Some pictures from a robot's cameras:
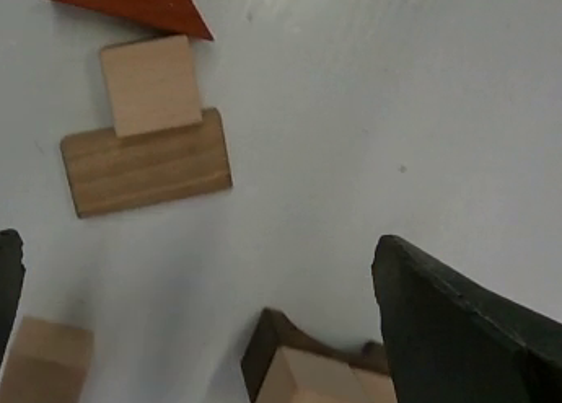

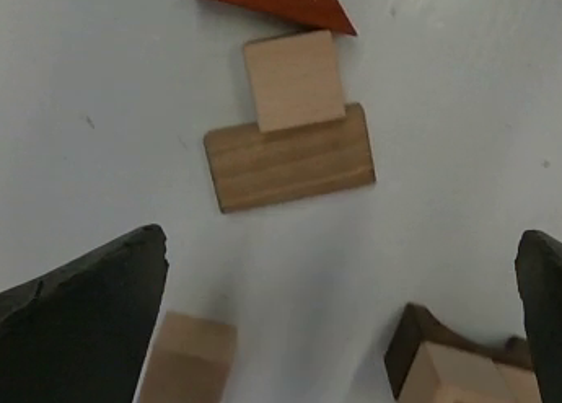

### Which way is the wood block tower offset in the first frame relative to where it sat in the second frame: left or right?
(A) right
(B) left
B

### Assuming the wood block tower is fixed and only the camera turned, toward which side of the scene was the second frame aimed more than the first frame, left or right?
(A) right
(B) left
B

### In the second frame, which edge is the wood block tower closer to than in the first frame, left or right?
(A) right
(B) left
A

